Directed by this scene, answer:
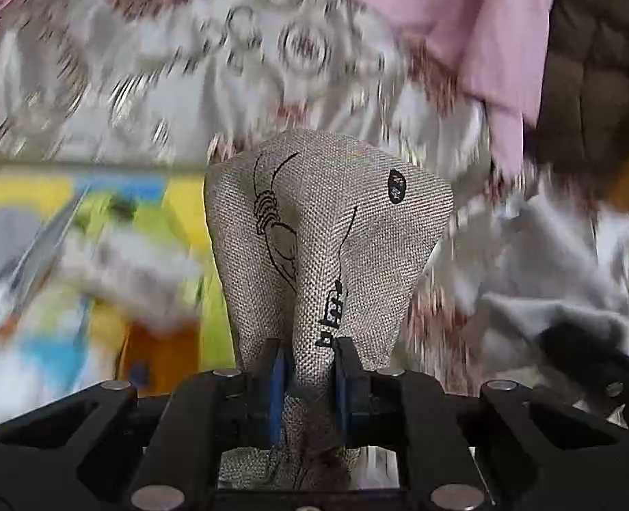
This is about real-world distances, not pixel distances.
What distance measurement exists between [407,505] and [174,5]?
0.56 metres

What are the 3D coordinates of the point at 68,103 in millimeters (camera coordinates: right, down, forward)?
(-233, -142, 430)

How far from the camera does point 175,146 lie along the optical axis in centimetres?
47.3

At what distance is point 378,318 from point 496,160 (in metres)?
0.61

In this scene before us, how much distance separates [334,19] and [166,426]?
0.61m

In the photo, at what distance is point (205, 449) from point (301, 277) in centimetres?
7.8

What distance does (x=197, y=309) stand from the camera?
1.106ft

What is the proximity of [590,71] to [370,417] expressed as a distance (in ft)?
2.53

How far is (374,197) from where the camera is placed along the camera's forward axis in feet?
0.54

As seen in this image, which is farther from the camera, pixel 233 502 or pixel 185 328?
pixel 185 328

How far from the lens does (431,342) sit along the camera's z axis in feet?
1.54

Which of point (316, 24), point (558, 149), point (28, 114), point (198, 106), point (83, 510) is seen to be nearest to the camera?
point (83, 510)

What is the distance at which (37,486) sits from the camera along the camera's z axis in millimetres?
58

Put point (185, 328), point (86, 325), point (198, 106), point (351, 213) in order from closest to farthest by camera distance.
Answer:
point (351, 213), point (86, 325), point (185, 328), point (198, 106)

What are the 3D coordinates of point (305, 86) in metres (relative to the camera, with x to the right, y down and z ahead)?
(-0.010, -0.185, 0.541)

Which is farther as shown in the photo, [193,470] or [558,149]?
[558,149]

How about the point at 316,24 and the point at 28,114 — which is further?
the point at 316,24

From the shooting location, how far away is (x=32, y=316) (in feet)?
0.86

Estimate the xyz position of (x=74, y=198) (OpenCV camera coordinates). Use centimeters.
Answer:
(-20.5, -4.7, 40.3)

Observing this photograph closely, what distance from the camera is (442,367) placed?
0.45 metres

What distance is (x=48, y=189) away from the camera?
15.39 inches

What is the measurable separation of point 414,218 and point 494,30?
61.5 centimetres

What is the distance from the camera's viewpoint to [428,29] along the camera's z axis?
84.4 cm
